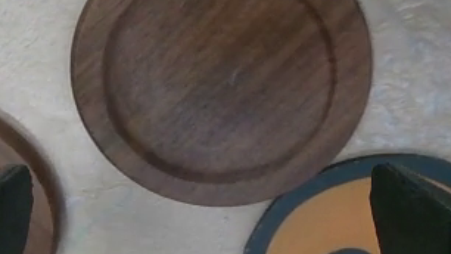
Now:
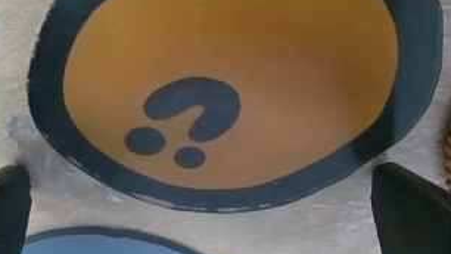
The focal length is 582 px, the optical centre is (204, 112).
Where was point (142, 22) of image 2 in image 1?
[322, 215]
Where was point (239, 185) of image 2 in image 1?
out of view
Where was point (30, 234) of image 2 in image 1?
out of view
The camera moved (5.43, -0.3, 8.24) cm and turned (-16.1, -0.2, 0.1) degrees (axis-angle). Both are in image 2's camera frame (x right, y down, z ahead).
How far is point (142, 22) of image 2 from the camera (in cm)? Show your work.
Match in image 1: (322, 215)
Lens distortion: small
Without the rotation = (322, 215) rotated by (16.1, 0.2, -0.1) degrees = (323, 50)
Parallax in x = 323 - 142 = 181 px
Pixels from centre = 323 - 204 = 119 px
Depth = (focal length · move right - pixels from centre · move ahead) / parallax = (582 · 5.43 - 119 · 8.24) / 181 = (3160.26 - 980.56) / 181 = 2179.7 / 181 = 12.0 cm
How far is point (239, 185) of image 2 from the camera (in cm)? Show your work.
Match in image 1: out of view, so can't triangulate
Depth by eye ≈ 15.3 cm
